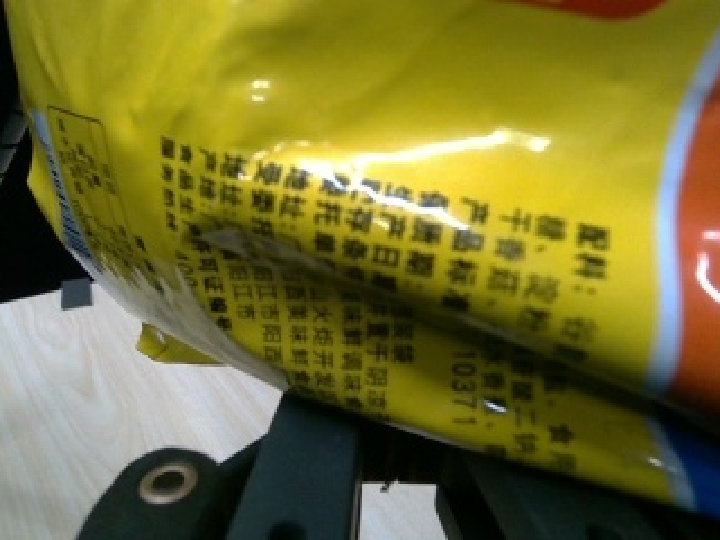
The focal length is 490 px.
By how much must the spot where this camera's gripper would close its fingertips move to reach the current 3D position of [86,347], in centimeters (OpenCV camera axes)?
(-18.2, 4.3, 19.8)

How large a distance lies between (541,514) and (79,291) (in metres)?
0.404

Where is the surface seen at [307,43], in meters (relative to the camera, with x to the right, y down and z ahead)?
(-0.005, -0.023, 0.050)

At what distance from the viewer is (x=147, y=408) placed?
26.3 centimetres

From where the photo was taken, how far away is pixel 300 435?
0.065 metres

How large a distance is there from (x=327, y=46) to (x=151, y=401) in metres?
0.265

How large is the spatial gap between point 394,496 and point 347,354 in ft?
0.618

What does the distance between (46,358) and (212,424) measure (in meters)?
0.131

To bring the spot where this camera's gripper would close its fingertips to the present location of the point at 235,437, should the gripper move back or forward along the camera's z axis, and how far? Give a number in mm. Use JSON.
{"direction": "forward", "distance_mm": 135}

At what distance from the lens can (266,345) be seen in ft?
0.196

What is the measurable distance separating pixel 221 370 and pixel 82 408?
7.9 cm

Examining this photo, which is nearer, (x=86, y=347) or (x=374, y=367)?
(x=374, y=367)

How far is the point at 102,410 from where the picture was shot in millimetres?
259

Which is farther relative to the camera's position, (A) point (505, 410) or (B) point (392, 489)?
(B) point (392, 489)

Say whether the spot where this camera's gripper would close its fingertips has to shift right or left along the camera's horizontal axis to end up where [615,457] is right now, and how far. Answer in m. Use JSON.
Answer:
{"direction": "right", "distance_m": 0.026}

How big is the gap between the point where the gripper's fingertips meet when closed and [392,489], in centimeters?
14.6

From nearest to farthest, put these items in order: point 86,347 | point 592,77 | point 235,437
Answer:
point 592,77 → point 235,437 → point 86,347

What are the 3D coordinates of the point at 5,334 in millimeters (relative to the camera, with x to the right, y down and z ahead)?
(-245, 44, 319)

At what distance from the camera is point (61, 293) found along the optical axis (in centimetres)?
37.2

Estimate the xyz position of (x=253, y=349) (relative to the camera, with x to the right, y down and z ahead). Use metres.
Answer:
(-0.014, 0.010, 0.061)

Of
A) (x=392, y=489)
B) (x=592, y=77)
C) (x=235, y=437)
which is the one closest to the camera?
(x=592, y=77)

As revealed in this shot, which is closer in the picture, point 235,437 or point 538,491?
point 538,491

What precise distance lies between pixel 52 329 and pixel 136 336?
6.2 cm

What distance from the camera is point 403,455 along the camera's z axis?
8.2 cm

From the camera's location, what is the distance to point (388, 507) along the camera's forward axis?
21.7 centimetres

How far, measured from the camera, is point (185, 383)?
0.930 feet

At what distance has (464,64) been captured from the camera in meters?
0.050
